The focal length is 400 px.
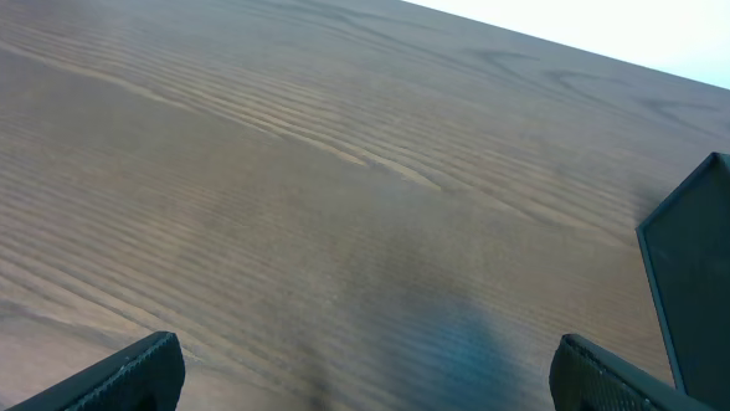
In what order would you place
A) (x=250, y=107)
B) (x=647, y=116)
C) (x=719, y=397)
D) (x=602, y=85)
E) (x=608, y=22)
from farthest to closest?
(x=608, y=22), (x=602, y=85), (x=647, y=116), (x=250, y=107), (x=719, y=397)

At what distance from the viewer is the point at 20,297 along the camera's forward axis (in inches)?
8.61

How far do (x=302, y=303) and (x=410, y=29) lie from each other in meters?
0.40

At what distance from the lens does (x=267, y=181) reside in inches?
11.83

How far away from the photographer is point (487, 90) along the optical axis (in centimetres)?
43.1

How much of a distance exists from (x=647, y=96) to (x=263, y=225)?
468 millimetres

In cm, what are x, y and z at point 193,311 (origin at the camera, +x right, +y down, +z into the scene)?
(-9.8, 6.0, 22.6)

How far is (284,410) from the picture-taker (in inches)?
7.80

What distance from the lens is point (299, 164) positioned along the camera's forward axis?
1.041 feet

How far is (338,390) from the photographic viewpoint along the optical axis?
20.8 cm

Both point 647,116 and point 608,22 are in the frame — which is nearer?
point 647,116

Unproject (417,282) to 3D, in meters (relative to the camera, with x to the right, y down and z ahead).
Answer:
(0.034, 0.050, 0.259)

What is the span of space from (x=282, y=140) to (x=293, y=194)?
2.40 inches

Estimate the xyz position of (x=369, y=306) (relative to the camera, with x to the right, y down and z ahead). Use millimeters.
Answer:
(2, 61, 243)

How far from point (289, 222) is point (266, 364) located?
9.8 cm

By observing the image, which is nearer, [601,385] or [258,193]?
[601,385]

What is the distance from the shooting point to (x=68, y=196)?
0.27 metres

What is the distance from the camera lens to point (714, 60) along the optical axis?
51.1 cm

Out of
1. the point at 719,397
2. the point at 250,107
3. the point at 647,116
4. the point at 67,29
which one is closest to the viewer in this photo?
the point at 719,397

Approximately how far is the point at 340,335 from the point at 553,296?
0.14 meters

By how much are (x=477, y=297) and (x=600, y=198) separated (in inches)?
6.40

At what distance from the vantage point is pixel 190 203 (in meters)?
0.28

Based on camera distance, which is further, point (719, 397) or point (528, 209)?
point (528, 209)
